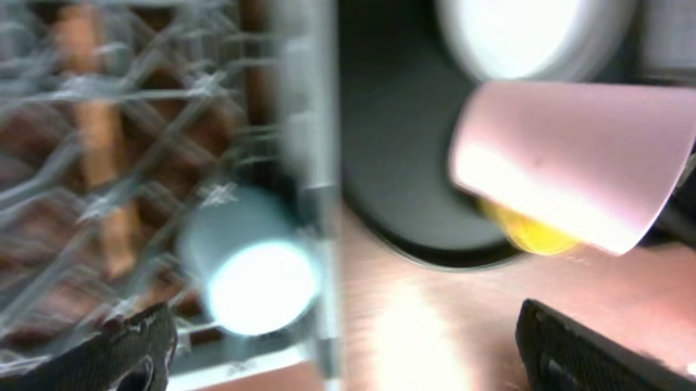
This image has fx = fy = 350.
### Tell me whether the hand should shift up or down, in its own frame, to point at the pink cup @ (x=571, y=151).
Up.

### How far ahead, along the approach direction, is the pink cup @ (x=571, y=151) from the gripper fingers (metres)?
0.075 m.

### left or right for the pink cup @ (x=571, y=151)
Right.

